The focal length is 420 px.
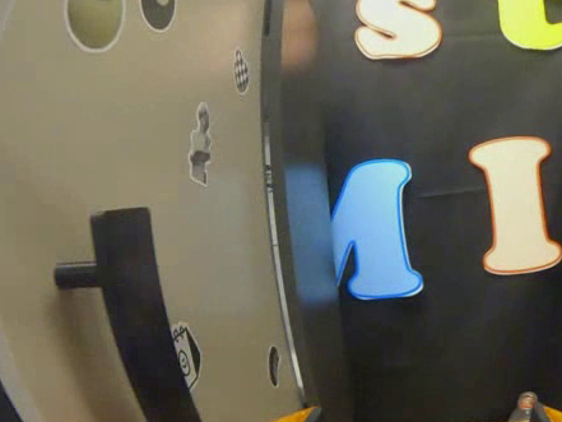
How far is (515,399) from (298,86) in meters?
0.836

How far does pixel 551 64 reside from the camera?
723 mm

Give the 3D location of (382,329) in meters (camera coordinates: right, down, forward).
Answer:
(0.204, 0.284, 0.821)

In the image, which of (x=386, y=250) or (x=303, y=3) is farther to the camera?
(x=386, y=250)

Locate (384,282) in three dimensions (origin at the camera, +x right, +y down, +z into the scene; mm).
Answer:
(205, 165, 814)

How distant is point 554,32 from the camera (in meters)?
0.721

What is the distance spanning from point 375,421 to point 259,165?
743mm

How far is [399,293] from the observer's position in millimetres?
804

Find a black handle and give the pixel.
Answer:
(142, 335)

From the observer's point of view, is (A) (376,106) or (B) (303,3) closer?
(B) (303,3)

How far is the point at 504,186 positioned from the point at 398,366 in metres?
0.494

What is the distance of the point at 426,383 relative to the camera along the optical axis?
0.788 meters

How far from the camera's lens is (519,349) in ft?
2.369

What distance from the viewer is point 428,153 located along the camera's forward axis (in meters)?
0.808

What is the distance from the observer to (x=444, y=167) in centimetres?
79.7

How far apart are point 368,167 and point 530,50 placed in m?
0.476

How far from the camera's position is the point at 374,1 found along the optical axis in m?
0.867
